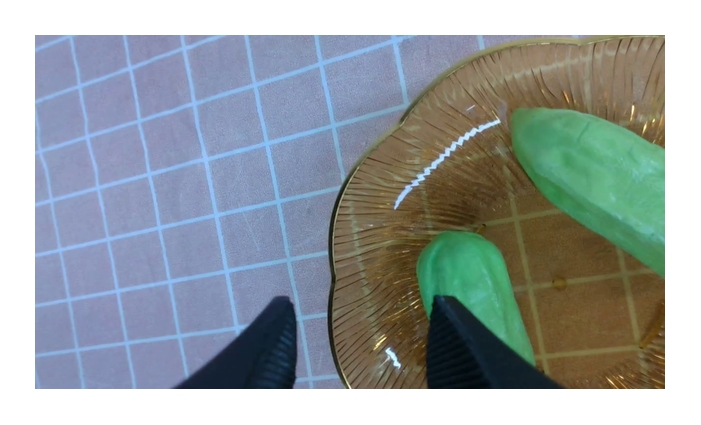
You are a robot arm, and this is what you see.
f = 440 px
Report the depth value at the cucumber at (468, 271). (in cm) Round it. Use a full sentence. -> In this image, the depth of the cucumber at (468, 271) is roughly 21 cm.
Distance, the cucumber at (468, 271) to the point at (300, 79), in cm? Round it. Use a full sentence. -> The direct distance between the cucumber at (468, 271) and the point at (300, 79) works out to 16 cm.
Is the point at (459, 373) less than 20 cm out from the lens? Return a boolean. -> true
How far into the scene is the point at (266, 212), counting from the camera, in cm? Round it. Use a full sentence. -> Relative to the camera, the point at (266, 212) sits at a depth of 30 cm.
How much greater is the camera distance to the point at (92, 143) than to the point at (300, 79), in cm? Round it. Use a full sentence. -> The extra depth of the point at (92, 143) over the point at (300, 79) is 5 cm.
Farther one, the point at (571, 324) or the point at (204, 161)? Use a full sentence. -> Out of the point at (571, 324) and the point at (204, 161), the one further from the camera is the point at (204, 161).
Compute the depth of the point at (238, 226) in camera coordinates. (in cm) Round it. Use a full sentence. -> The distance from the camera to the point at (238, 226) comes out to 30 cm.
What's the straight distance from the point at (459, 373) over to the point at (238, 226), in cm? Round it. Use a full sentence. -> A string stretched from the point at (459, 373) to the point at (238, 226) would measure 24 cm.
